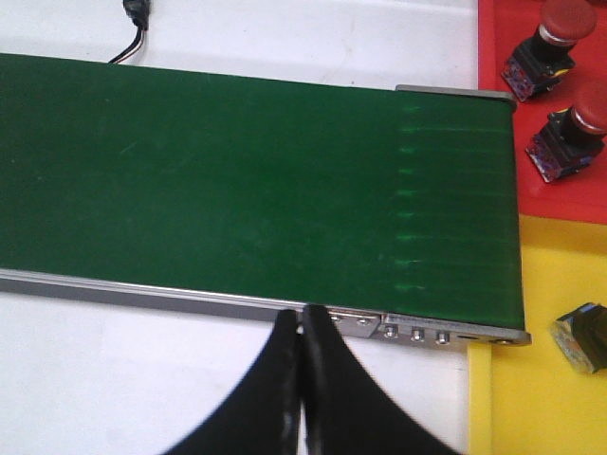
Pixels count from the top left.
Does the red tray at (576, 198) lie closer than 400 mm to the tips of the claw?
yes
Which way must you shift to be aligned with the red mushroom-head button at (570, 19): left or right?
right
Advance the TCP 100 mm along its approach direction: would it remain short of the red mushroom-head button at (570, 19)?
yes
